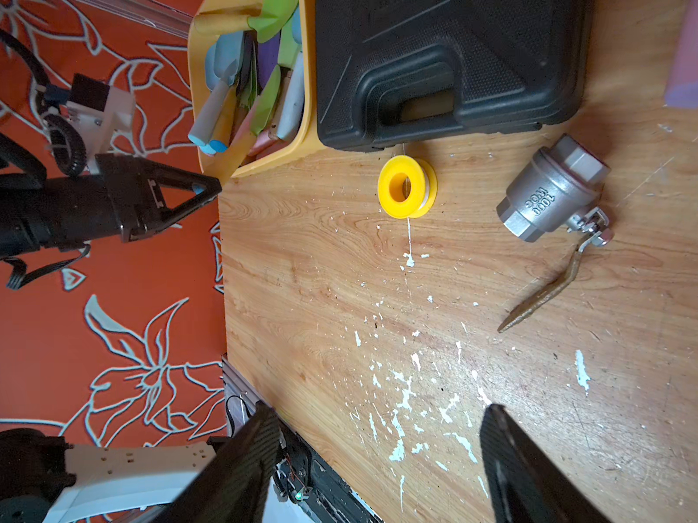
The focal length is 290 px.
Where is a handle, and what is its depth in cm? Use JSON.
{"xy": [204, 122], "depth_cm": 45.1}
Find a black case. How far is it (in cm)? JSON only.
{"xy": [501, 53], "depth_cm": 18.0}
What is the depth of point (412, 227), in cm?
31.9
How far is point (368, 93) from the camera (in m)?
0.263
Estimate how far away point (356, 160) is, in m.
0.366
